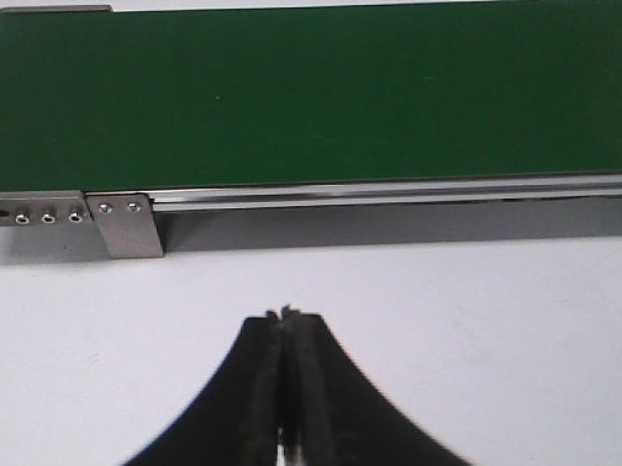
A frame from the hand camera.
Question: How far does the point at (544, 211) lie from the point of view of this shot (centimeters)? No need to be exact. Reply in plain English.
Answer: The depth is 42 cm.

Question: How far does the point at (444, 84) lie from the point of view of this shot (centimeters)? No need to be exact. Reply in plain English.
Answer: The depth is 38 cm.

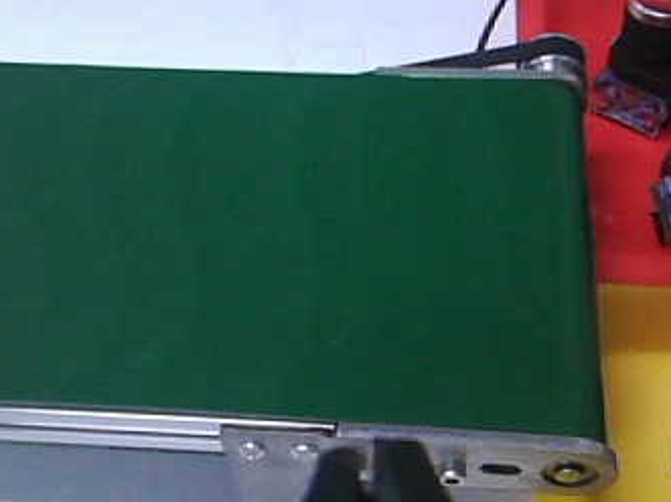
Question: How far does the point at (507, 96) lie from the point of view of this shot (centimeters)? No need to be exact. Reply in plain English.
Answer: The depth is 37 cm.

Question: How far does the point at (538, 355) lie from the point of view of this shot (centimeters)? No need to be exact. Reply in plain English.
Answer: The depth is 30 cm.

